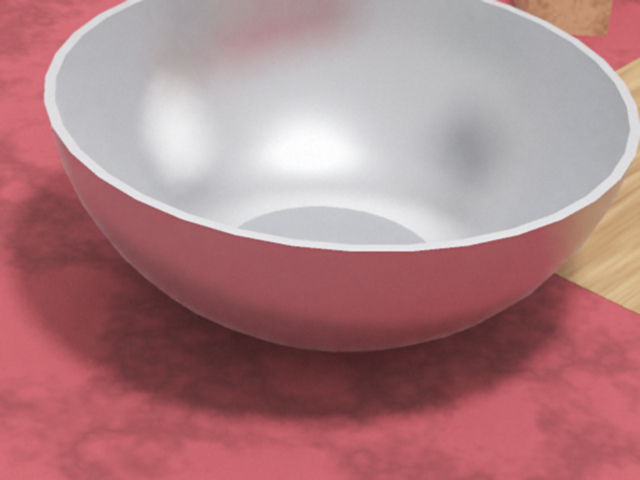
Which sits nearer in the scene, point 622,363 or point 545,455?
point 545,455

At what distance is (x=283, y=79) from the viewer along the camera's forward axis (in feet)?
2.024

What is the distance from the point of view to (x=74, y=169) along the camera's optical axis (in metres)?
0.504

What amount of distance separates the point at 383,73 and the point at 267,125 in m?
0.043

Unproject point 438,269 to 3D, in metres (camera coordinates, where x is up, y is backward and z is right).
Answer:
(-0.008, -0.476, 0.031)

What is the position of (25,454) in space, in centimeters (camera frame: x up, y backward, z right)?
(-5.8, -49.2, -7.9)

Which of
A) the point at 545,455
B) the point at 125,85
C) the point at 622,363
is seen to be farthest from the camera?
the point at 125,85

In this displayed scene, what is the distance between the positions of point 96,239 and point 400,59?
0.121m

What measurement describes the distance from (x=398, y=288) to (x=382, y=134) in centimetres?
14.7

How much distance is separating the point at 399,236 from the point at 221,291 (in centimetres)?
11.4

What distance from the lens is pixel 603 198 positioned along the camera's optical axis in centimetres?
50.3

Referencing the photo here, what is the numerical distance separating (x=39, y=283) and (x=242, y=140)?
3.55 inches

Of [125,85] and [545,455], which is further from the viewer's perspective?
[125,85]

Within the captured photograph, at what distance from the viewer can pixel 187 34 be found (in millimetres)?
601

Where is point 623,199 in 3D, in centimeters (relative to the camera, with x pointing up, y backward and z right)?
(1.4, -62.7, 10.5)

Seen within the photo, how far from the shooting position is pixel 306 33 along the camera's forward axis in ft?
2.025

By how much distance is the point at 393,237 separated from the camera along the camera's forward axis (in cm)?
58.9

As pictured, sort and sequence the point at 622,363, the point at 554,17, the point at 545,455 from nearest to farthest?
the point at 545,455
the point at 622,363
the point at 554,17

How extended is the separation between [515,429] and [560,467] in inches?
0.76

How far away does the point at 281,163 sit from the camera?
0.611 metres

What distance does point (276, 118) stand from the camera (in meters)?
0.615

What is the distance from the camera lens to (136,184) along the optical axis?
57.4 centimetres

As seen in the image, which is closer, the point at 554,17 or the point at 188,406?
the point at 188,406
